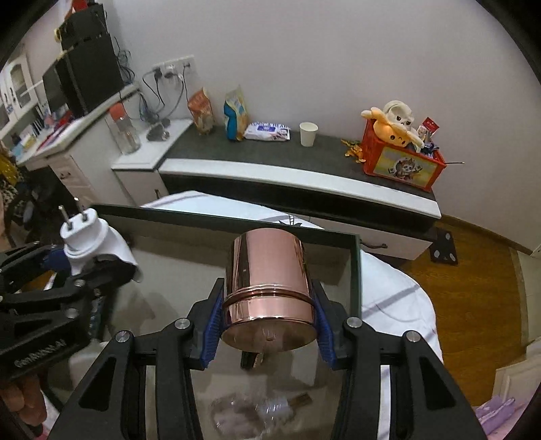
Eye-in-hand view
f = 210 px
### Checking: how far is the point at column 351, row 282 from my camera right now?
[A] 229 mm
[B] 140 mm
B

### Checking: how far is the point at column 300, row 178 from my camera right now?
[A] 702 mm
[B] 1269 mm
A

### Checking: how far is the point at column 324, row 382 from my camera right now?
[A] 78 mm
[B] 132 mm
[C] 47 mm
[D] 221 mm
B

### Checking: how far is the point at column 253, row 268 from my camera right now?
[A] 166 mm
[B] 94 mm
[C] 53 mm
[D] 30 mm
B

